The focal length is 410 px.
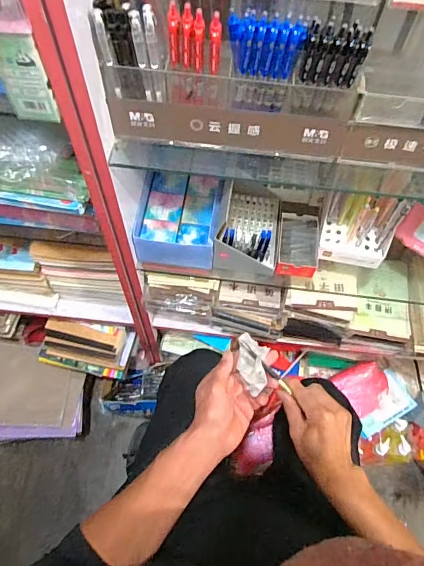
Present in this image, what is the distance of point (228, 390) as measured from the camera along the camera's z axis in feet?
1.89

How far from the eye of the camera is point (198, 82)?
1.534 feet

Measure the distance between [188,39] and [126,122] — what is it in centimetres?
13.6

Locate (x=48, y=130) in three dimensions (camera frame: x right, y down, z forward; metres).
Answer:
(-0.220, -0.206, 0.557)

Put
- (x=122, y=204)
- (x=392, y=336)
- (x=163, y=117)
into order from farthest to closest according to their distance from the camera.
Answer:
(x=392, y=336) > (x=122, y=204) > (x=163, y=117)

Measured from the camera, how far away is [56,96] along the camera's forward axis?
1.451 ft

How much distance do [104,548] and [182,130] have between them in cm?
51.0

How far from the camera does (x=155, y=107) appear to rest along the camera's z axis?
19.56 inches

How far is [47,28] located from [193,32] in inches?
5.46

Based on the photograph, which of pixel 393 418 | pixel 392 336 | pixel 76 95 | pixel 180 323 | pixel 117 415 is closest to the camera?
pixel 76 95

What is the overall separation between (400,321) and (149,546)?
653 mm

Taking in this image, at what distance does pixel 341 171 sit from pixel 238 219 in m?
0.20

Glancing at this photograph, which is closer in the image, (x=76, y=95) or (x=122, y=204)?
(x=76, y=95)

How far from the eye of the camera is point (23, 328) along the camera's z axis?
1183 millimetres

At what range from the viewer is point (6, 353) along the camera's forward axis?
1.22m

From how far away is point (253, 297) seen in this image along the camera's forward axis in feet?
2.82

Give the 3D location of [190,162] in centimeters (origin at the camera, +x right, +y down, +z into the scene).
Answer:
(-2.9, -16.5, 56.0)

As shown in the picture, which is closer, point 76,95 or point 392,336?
point 76,95

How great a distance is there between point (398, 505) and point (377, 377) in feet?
1.28

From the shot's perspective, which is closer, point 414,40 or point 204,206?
point 414,40

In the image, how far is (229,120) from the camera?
50.2cm

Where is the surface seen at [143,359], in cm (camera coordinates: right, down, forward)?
(-20.0, 22.4, 118.4)

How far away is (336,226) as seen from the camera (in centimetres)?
73.4
